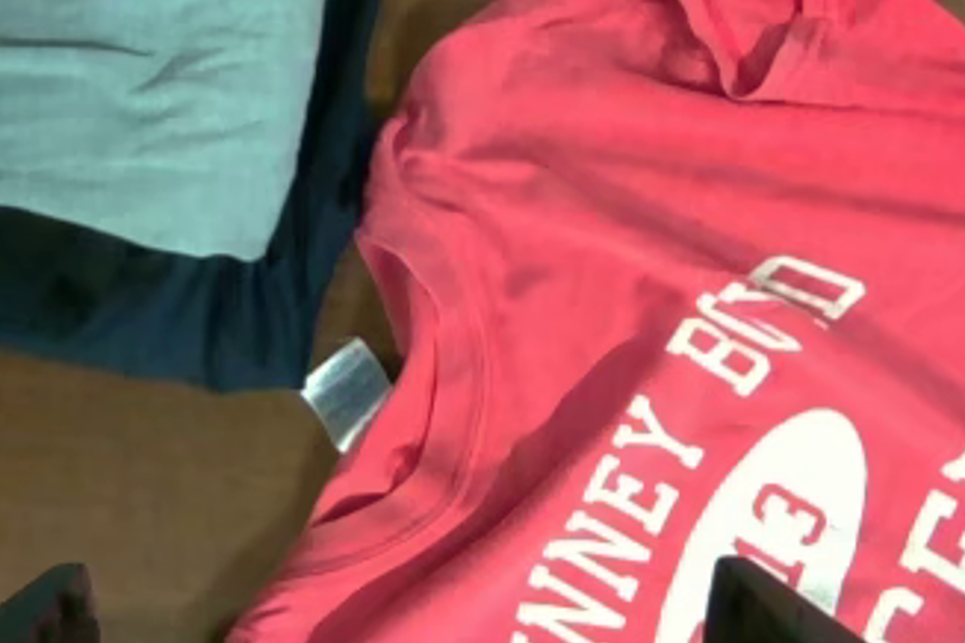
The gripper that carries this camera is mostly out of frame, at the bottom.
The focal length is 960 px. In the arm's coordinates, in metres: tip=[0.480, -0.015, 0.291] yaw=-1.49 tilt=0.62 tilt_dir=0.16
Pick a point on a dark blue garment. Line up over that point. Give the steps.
Dark blue garment: at (42, 287)
Going straight down, the gripper lands at: (447, 473)
Offset right in the picture ~ -0.154 m
Offset up in the picture ~ 0.070 m
Picture right, in the arm's axes = (cos(yaw), sin(yaw)) = (cos(-1.49), sin(-1.49)) = (0.081, -0.997)
Picture up, in the arm's axes = (-sin(yaw), cos(yaw)) = (0.997, 0.081)
Move = offset right * picture right + offset up * picture up = -0.154 * (0.081, -0.997) + 0.070 * (0.997, 0.081) = (0.057, 0.159) m
New position = tip + move = (0.480, -0.015) + (0.057, 0.159) = (0.537, 0.144) m
Length of the move = sqrt(0.057**2 + 0.159**2) = 0.169 m
Lined up before the move (within 0.02 m)? 0.169 >= 0.02, so no
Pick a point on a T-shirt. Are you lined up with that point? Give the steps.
T-shirt: at (874, 320)
Going straight down, the gripper lands at: (447, 473)
Offset right in the picture ~ 0.174 m
Offset up in the picture ~ 0.062 m
Picture right, in the arm's axes = (cos(yaw), sin(yaw)) = (cos(-1.49), sin(-1.49)) = (0.081, -0.997)
Picture up, in the arm's axes = (-sin(yaw), cos(yaw)) = (0.997, 0.081)
Move = offset right * picture right + offset up * picture up = 0.174 * (0.081, -0.997) + 0.062 * (0.997, 0.081) = (0.076, -0.168) m
New position = tip + move = (0.480, -0.015) + (0.076, -0.168) = (0.556, -0.183) m
Length of the move = sqrt(0.076**2 + (-0.168)**2) = 0.184 m
Lined up (within 0.02 m)? 0.184 >= 0.02, so no
